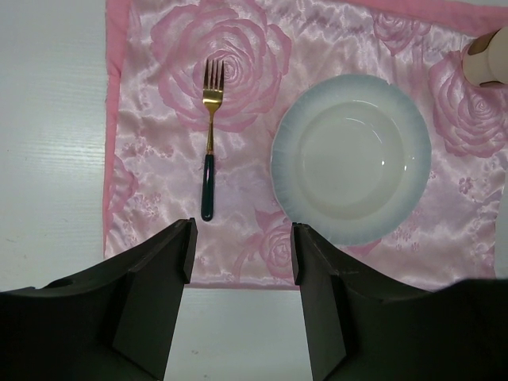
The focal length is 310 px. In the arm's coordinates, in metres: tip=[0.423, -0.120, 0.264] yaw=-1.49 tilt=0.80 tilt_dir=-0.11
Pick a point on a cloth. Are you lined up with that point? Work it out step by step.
Cloth: at (279, 47)
Going straight down, the gripper lands at: (213, 187)
Gap right in the picture ≈ 0.080 m
Gap up in the picture ≈ 0.168 m
Picture right, in the arm's axes = (cos(yaw), sin(yaw)) = (cos(-1.49), sin(-1.49)) = (0.081, -0.997)
Picture up, in the arm's axes = (-sin(yaw), cos(yaw)) = (0.997, 0.081)
Move = gap right × picture right + gap up × picture up = 0.080 × (0.081, -0.997) + 0.168 × (0.997, 0.081) = (0.174, -0.066) m
Target = tip + move = (0.423, -0.120) + (0.174, -0.066) = (0.597, -0.186) m
Length of the move = √(0.174² + (-0.066)²) = 0.186 m
Lined up (within 0.02 m)? 0.186 ≥ 0.02, so no
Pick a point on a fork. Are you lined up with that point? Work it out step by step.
Fork: at (214, 85)
Going straight down, the gripper lands at: (213, 187)
Gap right in the picture ≈ 0.002 m
Gap up in the picture ≈ 0.121 m
Picture right, in the arm's axes = (cos(yaw), sin(yaw)) = (cos(-1.49), sin(-1.49)) = (0.081, -0.997)
Picture up, in the arm's axes = (-sin(yaw), cos(yaw)) = (0.997, 0.081)
Move = gap right × picture right + gap up × picture up = 0.002 × (0.081, -0.997) + 0.121 × (0.997, 0.081) = (0.121, 0.008) m
Target = tip + move = (0.423, -0.120) + (0.121, 0.008) = (0.544, -0.112) m
Length of the move = √(0.121² + 0.008²) = 0.121 m
Lined up (within 0.02 m)? 0.121 ≥ 0.02, so no
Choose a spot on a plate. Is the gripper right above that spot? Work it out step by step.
Plate: at (352, 147)
Going straight down, the gripper lands at: (213, 187)
Gap right in the picture ≈ 0.181 m
Gap up in the picture ≈ 0.051 m
Picture right, in the arm's axes = (cos(yaw), sin(yaw)) = (cos(-1.49), sin(-1.49)) = (0.081, -0.997)
Picture up, in the arm's axes = (-sin(yaw), cos(yaw)) = (0.997, 0.081)
Move = gap right × picture right + gap up × picture up = 0.181 × (0.081, -0.997) + 0.051 × (0.997, 0.081) = (0.066, -0.176) m
Target = tip + move = (0.423, -0.120) + (0.066, -0.176) = (0.489, -0.296) m
Length of the move = √(0.066² + (-0.176)²) = 0.188 m
Lined up (within 0.02 m)? 0.188 ≥ 0.02, so no
